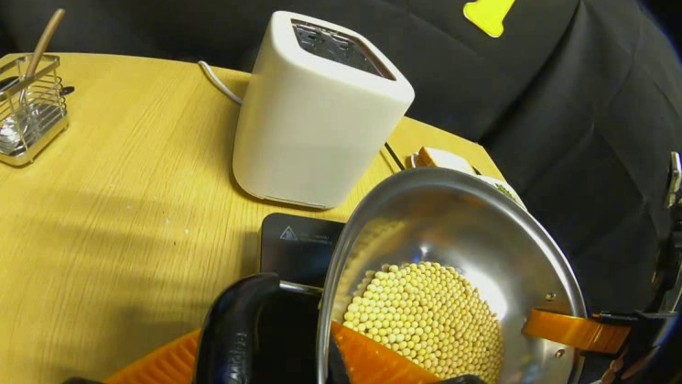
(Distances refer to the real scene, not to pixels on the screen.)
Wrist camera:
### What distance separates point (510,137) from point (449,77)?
about 34.7 centimetres

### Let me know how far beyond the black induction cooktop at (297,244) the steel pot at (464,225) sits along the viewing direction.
about 4.8 centimetres

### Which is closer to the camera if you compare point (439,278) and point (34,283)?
point (34,283)

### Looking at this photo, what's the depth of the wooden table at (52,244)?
about 15.4 centimetres

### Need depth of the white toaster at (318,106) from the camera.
about 20.4 centimetres

